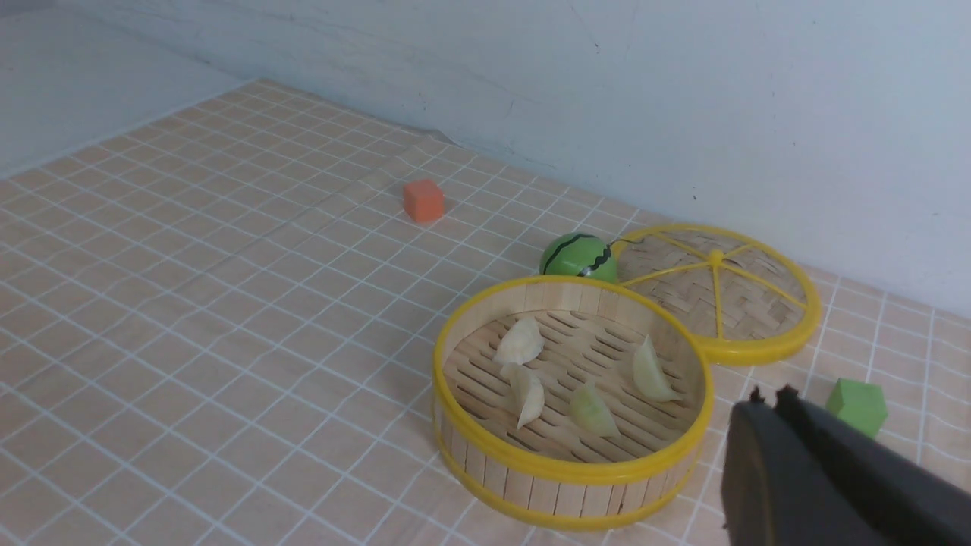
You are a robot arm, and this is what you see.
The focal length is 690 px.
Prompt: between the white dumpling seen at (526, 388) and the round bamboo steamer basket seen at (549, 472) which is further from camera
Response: The white dumpling.

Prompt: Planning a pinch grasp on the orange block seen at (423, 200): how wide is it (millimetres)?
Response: About 48 mm.

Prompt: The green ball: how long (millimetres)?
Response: About 69 mm.

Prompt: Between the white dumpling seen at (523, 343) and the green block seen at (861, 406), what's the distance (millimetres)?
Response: About 282 mm.

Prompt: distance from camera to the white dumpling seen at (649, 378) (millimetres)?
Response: About 570 mm.

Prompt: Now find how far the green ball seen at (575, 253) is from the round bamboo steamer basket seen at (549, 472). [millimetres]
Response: About 252 mm.

